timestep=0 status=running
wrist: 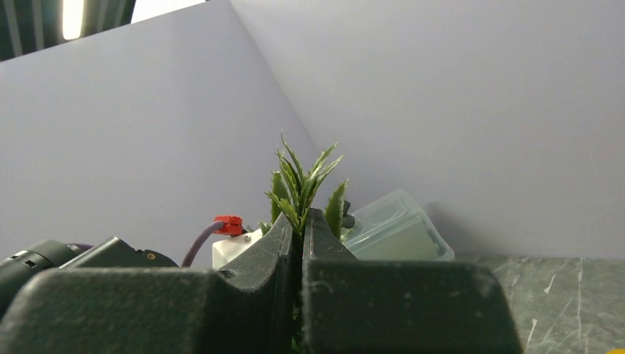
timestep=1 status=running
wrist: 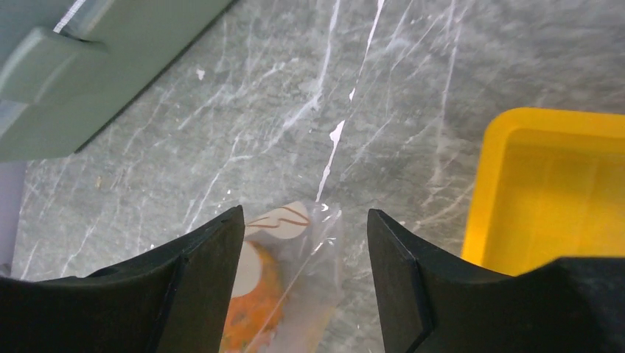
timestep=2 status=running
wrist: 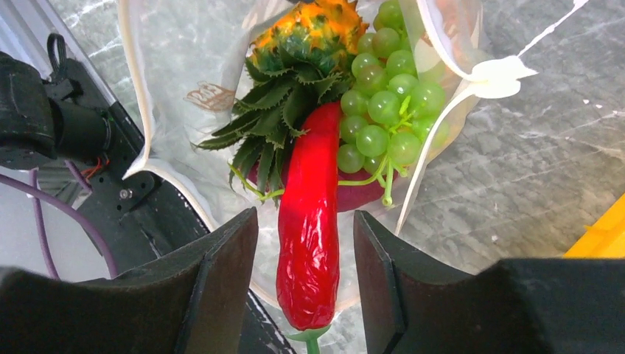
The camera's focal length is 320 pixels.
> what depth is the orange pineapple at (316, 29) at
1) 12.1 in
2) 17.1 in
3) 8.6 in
3
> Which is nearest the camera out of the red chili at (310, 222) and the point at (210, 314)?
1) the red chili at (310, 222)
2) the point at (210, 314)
2
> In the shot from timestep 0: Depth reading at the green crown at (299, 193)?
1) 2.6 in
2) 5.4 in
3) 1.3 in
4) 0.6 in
2
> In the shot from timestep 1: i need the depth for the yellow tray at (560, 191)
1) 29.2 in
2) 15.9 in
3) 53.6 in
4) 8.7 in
4
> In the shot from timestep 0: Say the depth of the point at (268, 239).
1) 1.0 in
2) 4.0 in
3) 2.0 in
2
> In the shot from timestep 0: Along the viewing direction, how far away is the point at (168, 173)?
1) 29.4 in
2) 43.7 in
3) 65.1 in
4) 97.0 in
1
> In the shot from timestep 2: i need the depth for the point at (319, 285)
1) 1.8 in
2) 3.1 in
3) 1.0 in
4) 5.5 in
4
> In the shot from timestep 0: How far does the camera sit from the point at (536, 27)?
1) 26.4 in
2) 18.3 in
2
